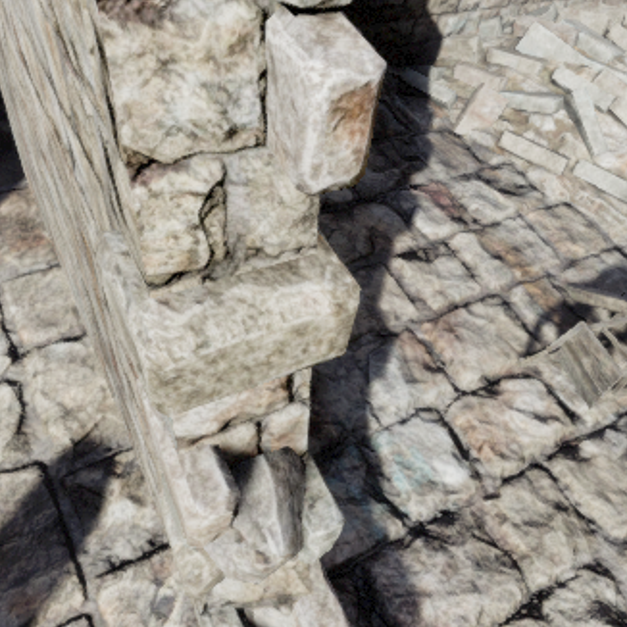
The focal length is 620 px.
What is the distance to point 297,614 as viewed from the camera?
11.3ft

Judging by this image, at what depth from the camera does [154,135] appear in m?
1.63

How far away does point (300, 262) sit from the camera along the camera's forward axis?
2160mm

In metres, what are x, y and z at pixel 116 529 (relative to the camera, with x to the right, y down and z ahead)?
(-1.43, 1.55, 4.60)

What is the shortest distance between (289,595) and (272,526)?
95cm

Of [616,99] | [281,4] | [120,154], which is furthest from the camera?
[616,99]

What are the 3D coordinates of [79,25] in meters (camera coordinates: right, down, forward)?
(-0.62, -0.77, 1.61)

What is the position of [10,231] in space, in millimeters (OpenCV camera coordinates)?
(-2955, -817, 6036)

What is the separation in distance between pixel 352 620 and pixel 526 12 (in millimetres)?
8924

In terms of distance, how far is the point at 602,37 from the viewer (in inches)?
336

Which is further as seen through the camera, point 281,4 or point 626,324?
point 626,324

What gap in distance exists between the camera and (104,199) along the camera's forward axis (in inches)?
85.6

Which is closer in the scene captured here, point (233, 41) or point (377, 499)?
point (233, 41)

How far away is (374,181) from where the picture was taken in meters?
7.28

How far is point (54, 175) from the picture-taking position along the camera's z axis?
3.56m

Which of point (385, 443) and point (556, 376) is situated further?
point (556, 376)

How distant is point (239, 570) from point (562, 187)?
6574 millimetres

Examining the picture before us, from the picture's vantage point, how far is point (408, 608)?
4.56 metres

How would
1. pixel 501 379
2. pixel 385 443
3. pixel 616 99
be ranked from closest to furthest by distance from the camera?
pixel 385 443 < pixel 501 379 < pixel 616 99

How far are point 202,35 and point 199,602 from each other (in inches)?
133

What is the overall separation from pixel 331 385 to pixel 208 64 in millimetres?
4227

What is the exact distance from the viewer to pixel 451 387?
5.77 m

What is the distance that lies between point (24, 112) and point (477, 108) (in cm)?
585
